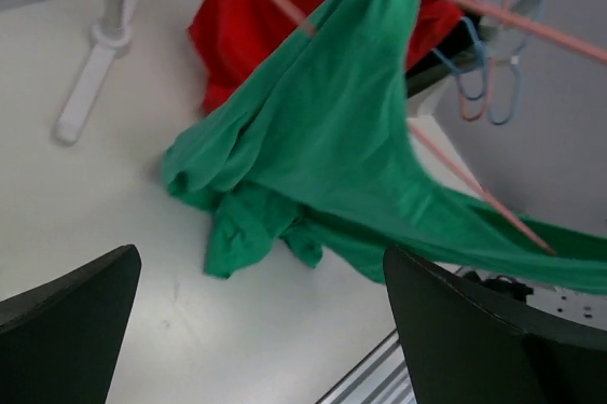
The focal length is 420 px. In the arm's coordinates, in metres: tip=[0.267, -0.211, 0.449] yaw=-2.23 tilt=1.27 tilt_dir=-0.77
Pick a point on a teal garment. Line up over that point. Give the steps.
Teal garment: pixel (306, 162)
Where the gripper would land: (149, 332)
Error right in the image ≈ 0.077 m
Error up in the image ≈ 0.105 m
Image right, in the arm's axes = (cos(yaw), sin(yaw)) = (cos(-2.23), sin(-2.23)) = (-0.612, -0.790)
Image up, in the arm's axes = (-sin(yaw), cos(yaw)) = (0.790, -0.612)
Move = error right * image right + error up * image up = 0.077 * (-0.612, -0.790) + 0.105 * (0.790, -0.612) = (0.036, -0.125) m
Goal = tip + move = (0.267, -0.211) + (0.036, -0.125) = (0.303, -0.336) m
Distance to move = sqrt(0.036^2 + (-0.125)^2) = 0.130 m
Lined up before moving (within 0.02 m)? 0.130 >= 0.02, so no
